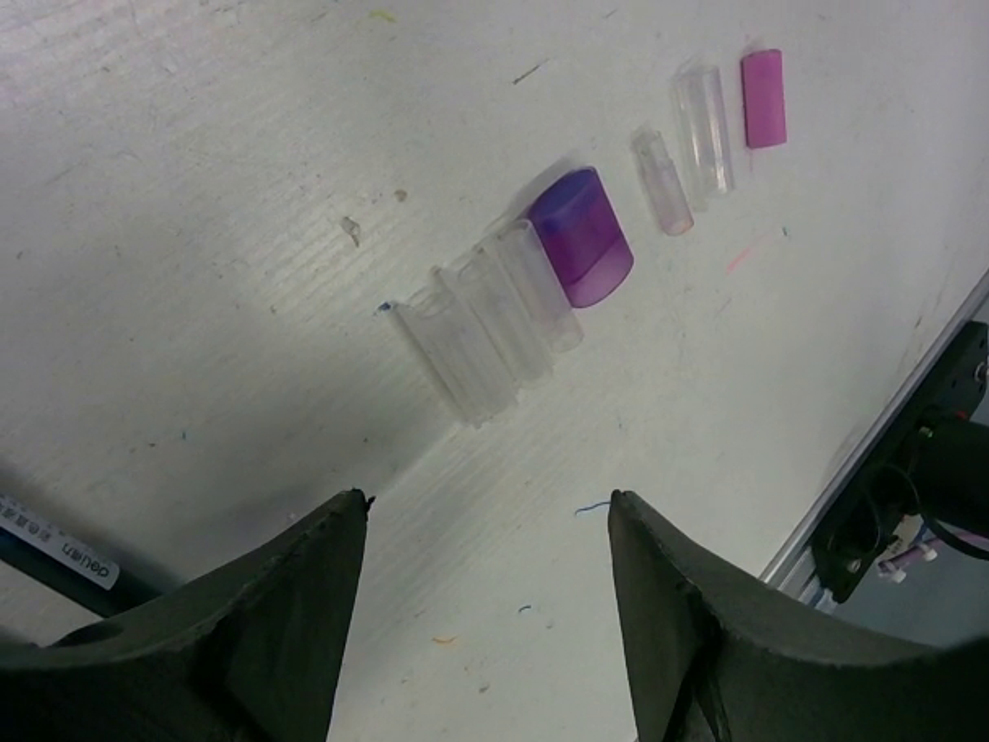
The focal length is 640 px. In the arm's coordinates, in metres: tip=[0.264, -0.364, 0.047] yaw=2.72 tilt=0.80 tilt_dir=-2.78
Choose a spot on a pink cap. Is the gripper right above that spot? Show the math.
Pink cap: pixel (761, 66)
Going straight down, the gripper lands at: (420, 450)
Offset right in the image ≈ 0.131 m
Offset up in the image ≈ 0.111 m
Image right, in the arm's axes = (cos(yaw), sin(yaw)) = (cos(2.72), sin(2.72)) = (-0.912, 0.409)
Image up, in the arm's axes = (-sin(yaw), cos(yaw)) = (-0.409, -0.912)
Move = offset right × image right + offset up × image up = 0.131 × (-0.912, 0.409) + 0.111 × (-0.409, -0.912) = (-0.165, -0.048) m
Target = tip + move = (0.264, -0.364) + (-0.165, -0.048) = (0.099, -0.412) m
Length of the move = √((-0.165)² + (-0.048)²) = 0.172 m
Lined up (within 0.02 m)? 0.172 ≥ 0.02, so no
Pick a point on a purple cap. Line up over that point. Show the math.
Purple cap: pixel (574, 219)
Going straight down, the gripper lands at: (420, 450)
Offset right in the image ≈ 0.042 m
Offset up in the image ≈ 0.061 m
Image right, in the arm's axes = (cos(yaw), sin(yaw)) = (cos(2.72), sin(2.72)) = (-0.912, 0.409)
Image up, in the arm's axes = (-sin(yaw), cos(yaw)) = (-0.409, -0.912)
Move = offset right × image right + offset up × image up = 0.042 × (-0.912, 0.409) + 0.061 × (-0.409, -0.912) = (-0.063, -0.038) m
Target = tip + move = (0.264, -0.364) + (-0.063, -0.038) = (0.201, -0.402) m
Length of the move = √((-0.063)² + (-0.038)²) = 0.074 m
Already lined up (within 0.02 m)? 0.074 ≥ 0.02, so no
